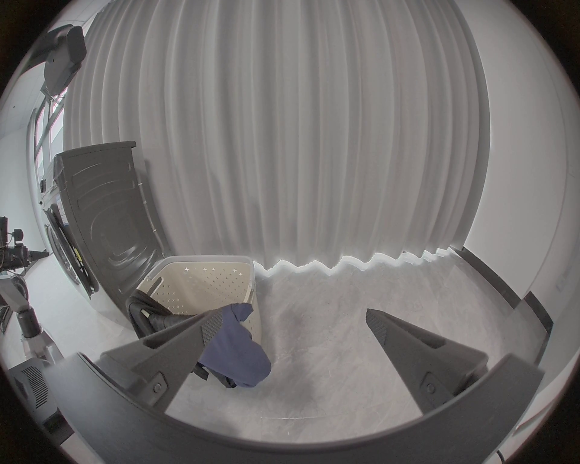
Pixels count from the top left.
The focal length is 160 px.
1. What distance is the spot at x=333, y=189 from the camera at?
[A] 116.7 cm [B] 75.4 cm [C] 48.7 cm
[B]
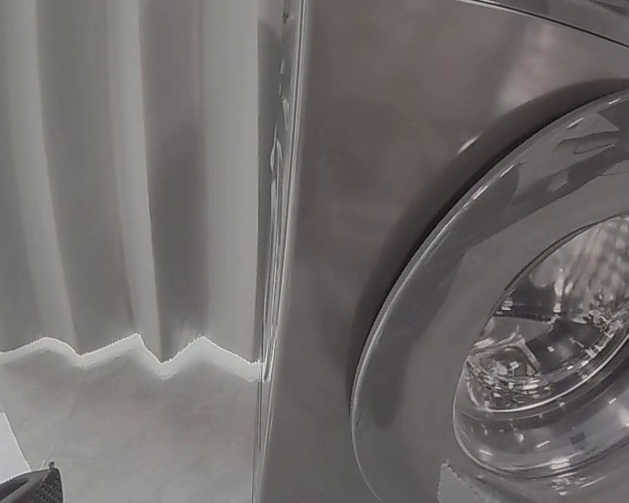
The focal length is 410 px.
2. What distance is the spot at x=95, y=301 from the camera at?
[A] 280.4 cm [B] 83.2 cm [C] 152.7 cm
[B]
